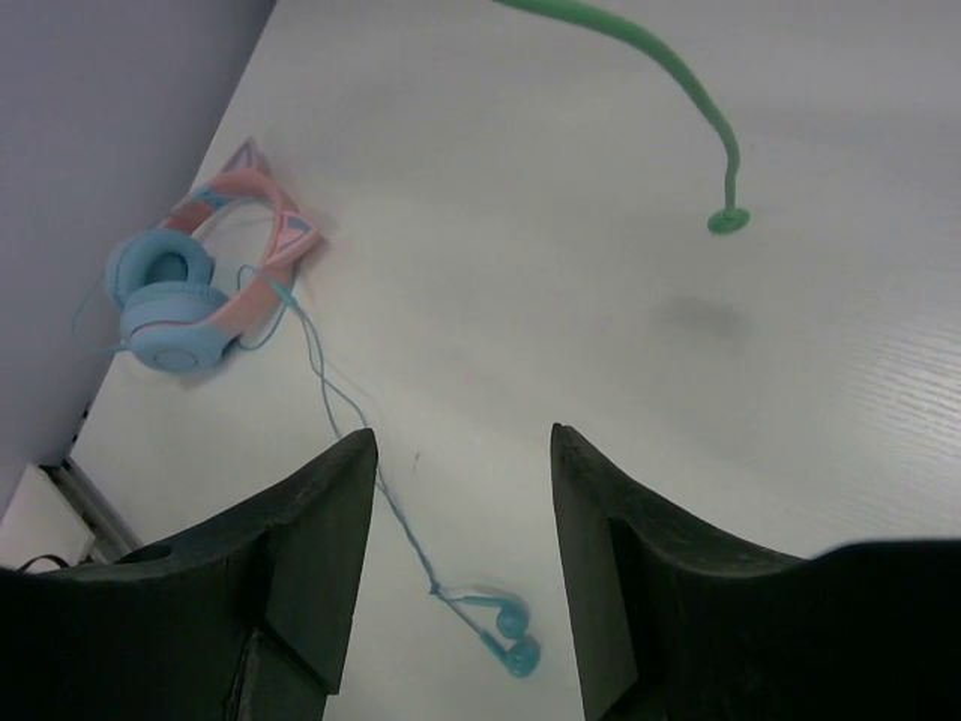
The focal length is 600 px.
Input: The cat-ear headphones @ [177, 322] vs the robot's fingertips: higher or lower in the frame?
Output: The cat-ear headphones @ [177, 322] is higher in the frame.
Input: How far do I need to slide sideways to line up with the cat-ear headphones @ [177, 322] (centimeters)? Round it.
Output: Measured left/right from the fingertips, the cat-ear headphones @ [177, 322] sits 23 cm to the left.
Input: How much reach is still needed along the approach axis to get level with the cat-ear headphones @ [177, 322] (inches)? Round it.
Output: The approach depth from the fingertips to the cat-ear headphones @ [177, 322] is about 10 in.
